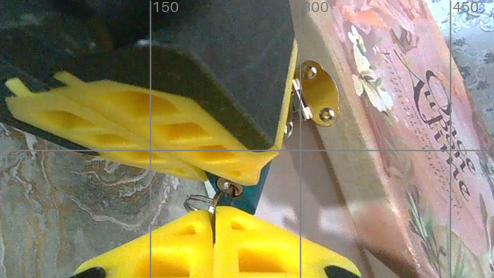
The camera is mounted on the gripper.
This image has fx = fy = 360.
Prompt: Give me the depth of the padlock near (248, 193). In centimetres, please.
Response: 10.4

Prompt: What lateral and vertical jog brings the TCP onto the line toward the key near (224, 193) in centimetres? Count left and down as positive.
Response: -0.3, -0.1

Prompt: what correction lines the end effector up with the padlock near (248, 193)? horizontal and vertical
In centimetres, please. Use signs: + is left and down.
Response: -1.0, -0.1

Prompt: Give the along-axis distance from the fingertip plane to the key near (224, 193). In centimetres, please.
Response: 1.2

